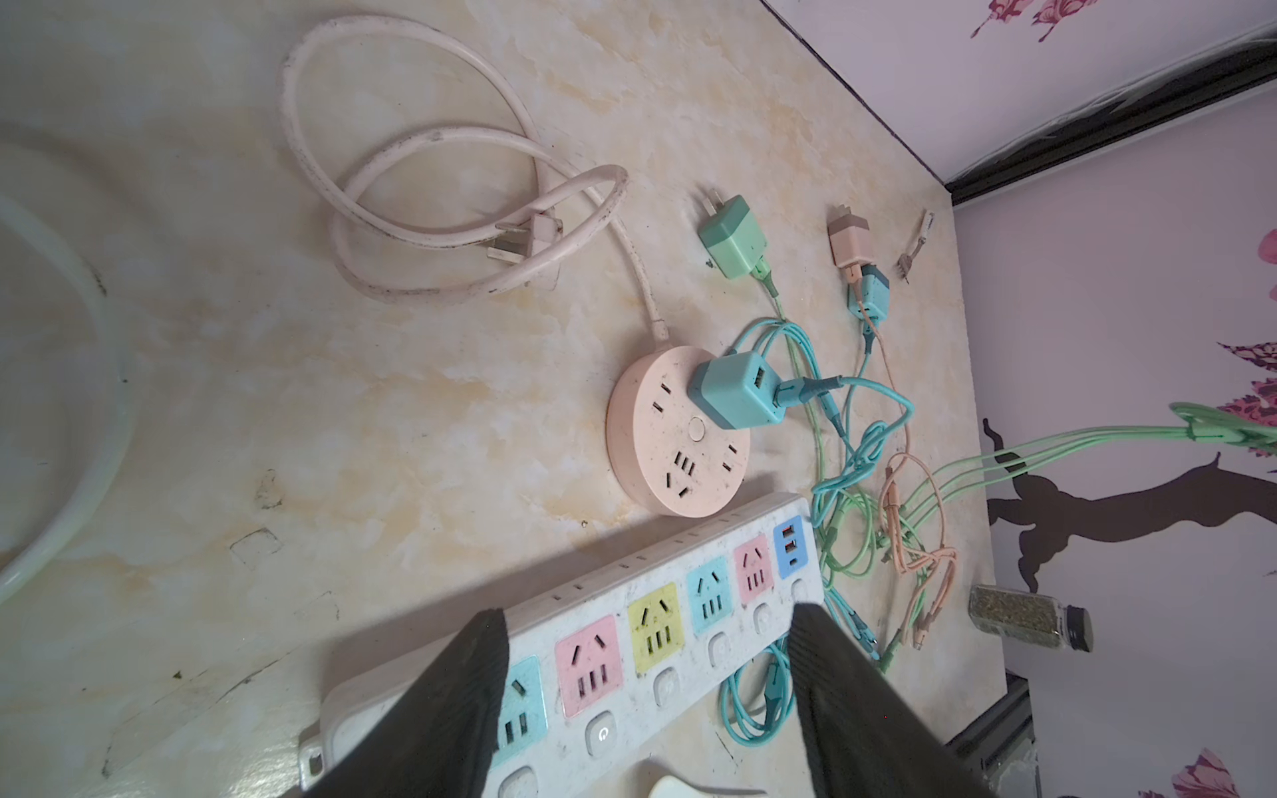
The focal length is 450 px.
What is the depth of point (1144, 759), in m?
0.553
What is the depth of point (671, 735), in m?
0.274
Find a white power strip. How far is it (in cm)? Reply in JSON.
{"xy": [622, 644], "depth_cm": 22.7}
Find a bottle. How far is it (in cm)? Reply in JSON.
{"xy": [1013, 613], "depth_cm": 53.3}
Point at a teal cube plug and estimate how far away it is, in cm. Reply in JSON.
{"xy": [733, 384], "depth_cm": 25.0}
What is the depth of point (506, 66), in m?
0.265
